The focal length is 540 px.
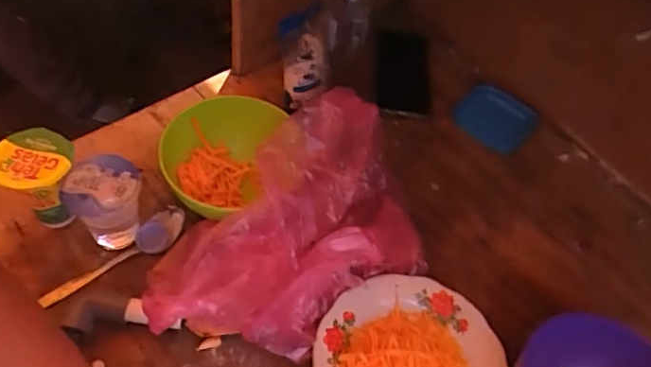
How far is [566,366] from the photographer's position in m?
0.512

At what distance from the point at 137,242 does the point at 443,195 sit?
1.172 ft

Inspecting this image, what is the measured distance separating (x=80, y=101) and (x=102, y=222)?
1.207 m

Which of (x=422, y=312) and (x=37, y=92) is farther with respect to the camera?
(x=37, y=92)

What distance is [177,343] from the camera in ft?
1.694

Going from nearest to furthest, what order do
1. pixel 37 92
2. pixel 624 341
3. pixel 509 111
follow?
pixel 624 341 < pixel 509 111 < pixel 37 92

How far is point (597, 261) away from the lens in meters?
0.614

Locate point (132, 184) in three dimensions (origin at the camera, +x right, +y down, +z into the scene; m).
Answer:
(-0.188, 0.001, 0.525)

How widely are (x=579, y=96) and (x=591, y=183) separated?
0.111 m

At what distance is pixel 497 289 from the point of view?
0.594m

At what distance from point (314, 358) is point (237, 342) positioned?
8.0cm

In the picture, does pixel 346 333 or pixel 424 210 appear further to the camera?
pixel 424 210

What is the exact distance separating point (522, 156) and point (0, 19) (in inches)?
48.51

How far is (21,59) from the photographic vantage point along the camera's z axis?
4.637 feet

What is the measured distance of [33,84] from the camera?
4.942 ft

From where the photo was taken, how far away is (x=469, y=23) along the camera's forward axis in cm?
74.4

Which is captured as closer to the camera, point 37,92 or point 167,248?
point 167,248

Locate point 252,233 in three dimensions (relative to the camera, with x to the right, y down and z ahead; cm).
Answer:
(-7.1, 4.8, 52.1)

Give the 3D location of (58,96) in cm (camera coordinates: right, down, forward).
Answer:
(-76.6, -24.8, 153.7)

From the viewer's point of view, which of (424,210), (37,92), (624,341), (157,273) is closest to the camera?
(624,341)

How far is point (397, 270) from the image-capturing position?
0.558 metres

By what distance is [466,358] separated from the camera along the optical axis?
0.531 meters

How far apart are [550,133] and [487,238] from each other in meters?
0.203
